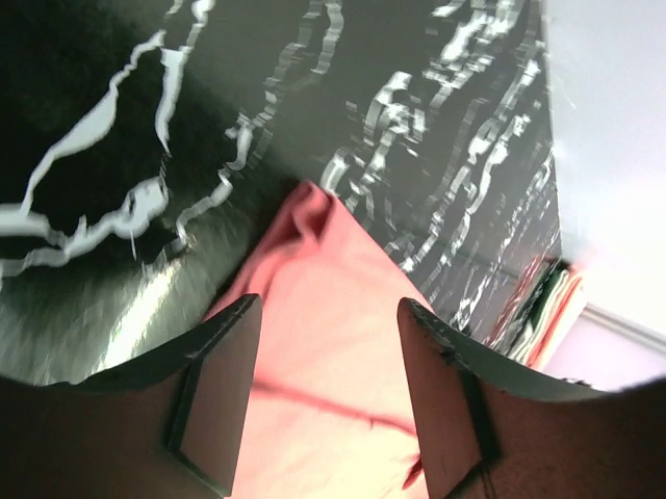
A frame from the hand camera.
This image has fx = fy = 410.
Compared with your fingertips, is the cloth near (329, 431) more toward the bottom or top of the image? bottom
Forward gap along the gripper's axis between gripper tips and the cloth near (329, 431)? 0.007 metres
